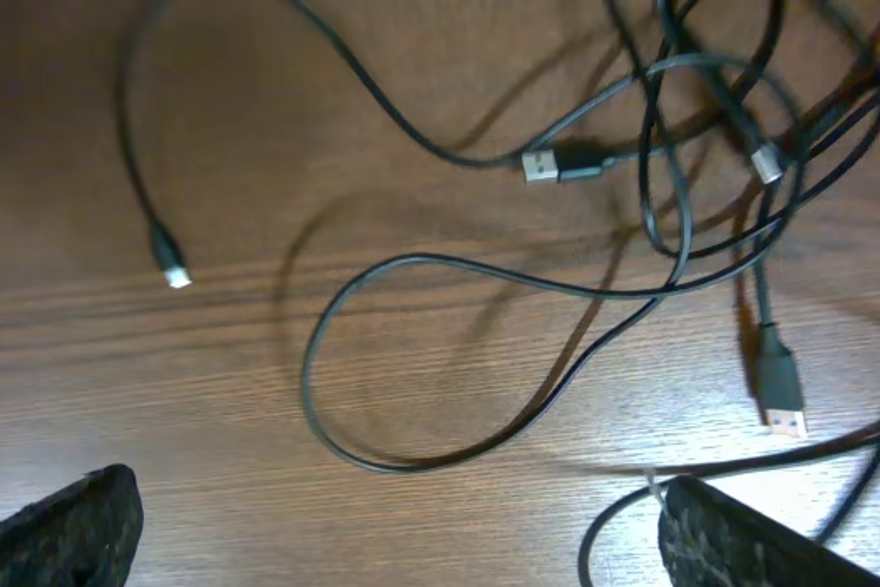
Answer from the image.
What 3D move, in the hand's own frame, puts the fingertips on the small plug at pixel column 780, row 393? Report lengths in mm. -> 150 mm right; 53 mm down; 110 mm forward
